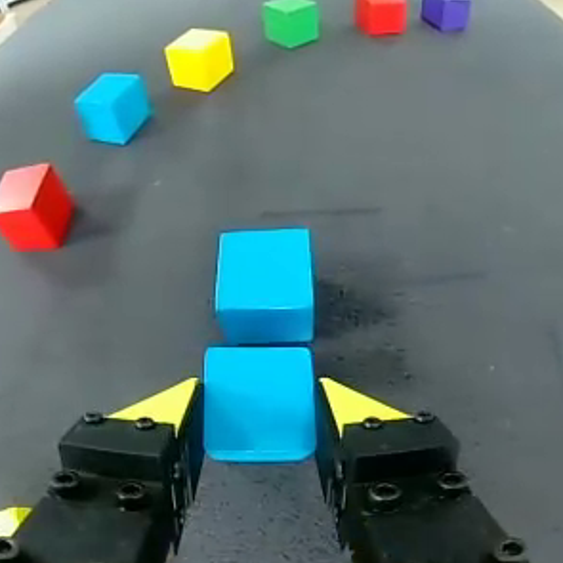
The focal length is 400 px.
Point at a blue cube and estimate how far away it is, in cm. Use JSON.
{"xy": [264, 279], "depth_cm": 12.5}
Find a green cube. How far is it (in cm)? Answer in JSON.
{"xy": [289, 18], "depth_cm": 25.5}
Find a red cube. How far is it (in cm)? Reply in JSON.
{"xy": [29, 208], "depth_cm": 15.4}
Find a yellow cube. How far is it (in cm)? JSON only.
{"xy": [199, 56], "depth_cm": 22.6}
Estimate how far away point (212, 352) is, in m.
0.111
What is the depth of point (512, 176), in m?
0.182
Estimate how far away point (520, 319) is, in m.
0.137
